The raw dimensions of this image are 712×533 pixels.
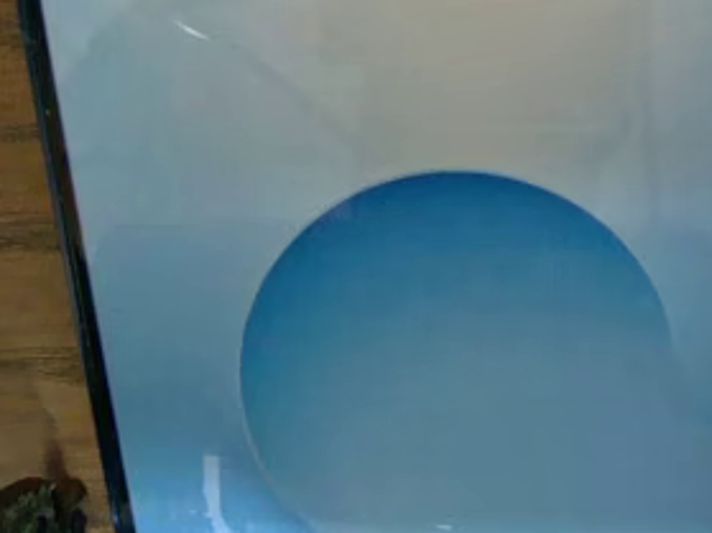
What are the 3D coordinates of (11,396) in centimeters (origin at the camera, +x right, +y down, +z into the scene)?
(-3.8, 1.4, 9.8)

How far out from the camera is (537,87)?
7.5 cm

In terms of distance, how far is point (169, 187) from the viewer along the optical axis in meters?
0.082

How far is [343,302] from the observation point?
0.273 ft

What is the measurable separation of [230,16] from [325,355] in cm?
3.4

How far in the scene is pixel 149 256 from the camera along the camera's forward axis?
8.4 centimetres

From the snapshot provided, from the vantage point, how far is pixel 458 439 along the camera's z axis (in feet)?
0.283

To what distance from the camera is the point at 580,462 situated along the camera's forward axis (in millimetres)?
86

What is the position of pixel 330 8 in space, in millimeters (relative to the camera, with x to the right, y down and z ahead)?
(-2, -23, 75)

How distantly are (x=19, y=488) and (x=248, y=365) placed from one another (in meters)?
0.028

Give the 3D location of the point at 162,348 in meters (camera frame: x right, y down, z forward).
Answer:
(-0.019, 0.008, 0.087)

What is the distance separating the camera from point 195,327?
86mm

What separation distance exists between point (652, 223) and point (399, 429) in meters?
0.033

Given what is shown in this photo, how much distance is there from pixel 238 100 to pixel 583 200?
34mm

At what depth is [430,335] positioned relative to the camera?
3.28 inches

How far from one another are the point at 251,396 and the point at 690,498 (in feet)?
0.156

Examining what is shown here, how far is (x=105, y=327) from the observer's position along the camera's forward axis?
87 millimetres
